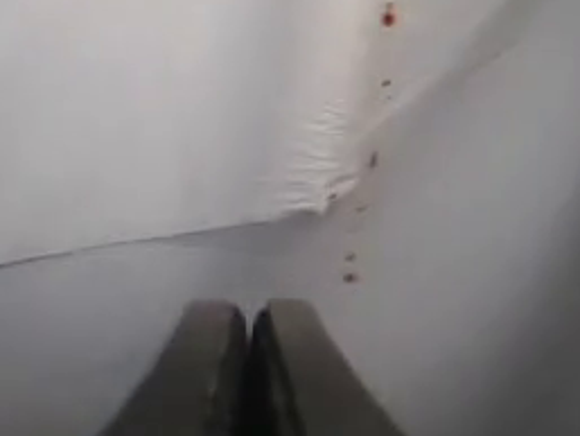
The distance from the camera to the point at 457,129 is 101 cm.
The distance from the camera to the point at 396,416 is 108 cm.
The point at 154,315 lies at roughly 106 cm from the camera.
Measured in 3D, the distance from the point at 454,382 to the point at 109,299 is 33 cm.
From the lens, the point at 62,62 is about 99 cm away.
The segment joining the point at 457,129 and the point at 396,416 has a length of 28 cm.
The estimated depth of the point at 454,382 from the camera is 107 cm.
